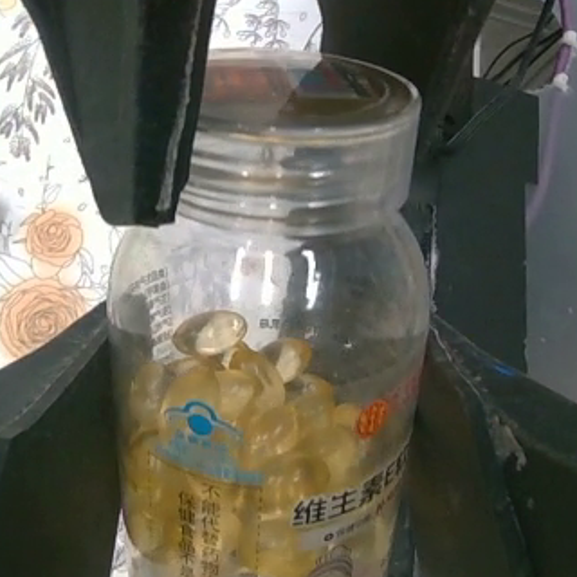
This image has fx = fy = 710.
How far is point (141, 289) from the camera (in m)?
0.101
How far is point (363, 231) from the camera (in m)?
0.096
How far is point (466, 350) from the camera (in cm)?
10.8
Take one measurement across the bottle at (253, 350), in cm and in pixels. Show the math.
Physical size ≈ 4.6 cm
Edges: (114, 350), (422, 350)
Size in pixels = 422 − 114 = 308 px
